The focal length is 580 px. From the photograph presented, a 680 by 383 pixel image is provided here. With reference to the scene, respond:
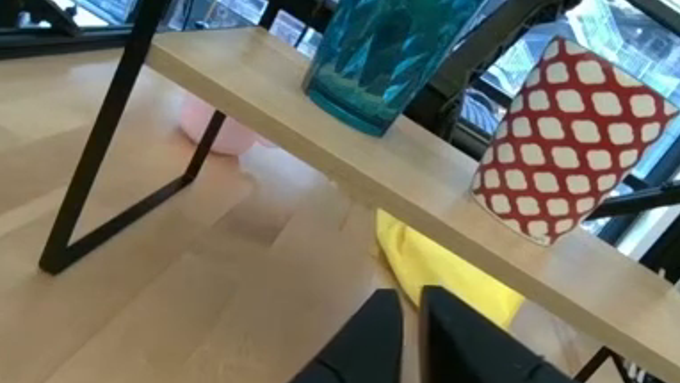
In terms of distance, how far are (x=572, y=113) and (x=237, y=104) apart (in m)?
0.18

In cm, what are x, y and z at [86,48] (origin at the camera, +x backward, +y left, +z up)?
(-66.6, 28.7, 16.1)

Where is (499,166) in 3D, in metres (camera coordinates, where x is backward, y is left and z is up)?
(-0.354, -0.099, 0.015)

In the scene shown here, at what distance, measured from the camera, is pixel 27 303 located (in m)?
0.30

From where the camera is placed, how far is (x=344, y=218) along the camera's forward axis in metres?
0.64

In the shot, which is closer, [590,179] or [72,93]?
[590,179]

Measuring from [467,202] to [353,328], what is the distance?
0.27 metres

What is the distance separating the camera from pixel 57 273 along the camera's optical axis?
0.34m

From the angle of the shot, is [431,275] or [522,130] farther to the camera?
[431,275]

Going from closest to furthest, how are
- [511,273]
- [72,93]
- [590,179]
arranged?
[511,273] < [590,179] < [72,93]

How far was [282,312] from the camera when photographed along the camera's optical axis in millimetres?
418

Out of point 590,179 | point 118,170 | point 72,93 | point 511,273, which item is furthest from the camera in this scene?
point 72,93

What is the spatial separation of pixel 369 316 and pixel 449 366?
1.6 centimetres

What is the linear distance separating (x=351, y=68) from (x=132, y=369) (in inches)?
8.12

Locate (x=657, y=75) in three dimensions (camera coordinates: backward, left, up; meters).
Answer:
(-3.440, -1.923, 0.698)

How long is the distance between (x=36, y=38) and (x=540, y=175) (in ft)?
1.64

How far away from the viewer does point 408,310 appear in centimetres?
9.8

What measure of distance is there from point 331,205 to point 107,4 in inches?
131.09

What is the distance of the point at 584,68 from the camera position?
314mm

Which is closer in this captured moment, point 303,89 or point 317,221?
point 303,89

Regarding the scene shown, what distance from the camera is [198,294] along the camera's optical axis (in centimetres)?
38.7

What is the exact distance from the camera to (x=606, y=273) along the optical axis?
0.38 m

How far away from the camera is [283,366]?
1.204 ft
